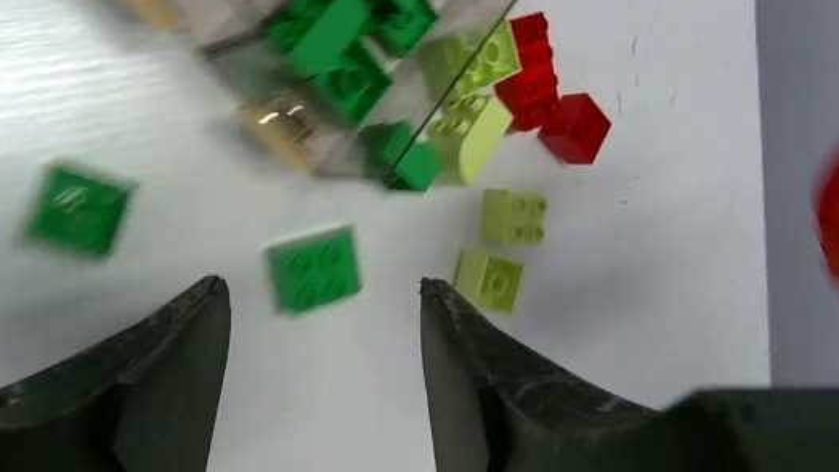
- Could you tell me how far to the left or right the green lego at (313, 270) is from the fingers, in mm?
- left 10 millimeters
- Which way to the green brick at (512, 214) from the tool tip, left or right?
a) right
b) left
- a
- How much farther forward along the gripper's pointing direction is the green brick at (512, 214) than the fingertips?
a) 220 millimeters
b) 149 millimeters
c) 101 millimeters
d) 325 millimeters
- b
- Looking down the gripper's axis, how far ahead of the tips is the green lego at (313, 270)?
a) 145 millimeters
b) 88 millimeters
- b
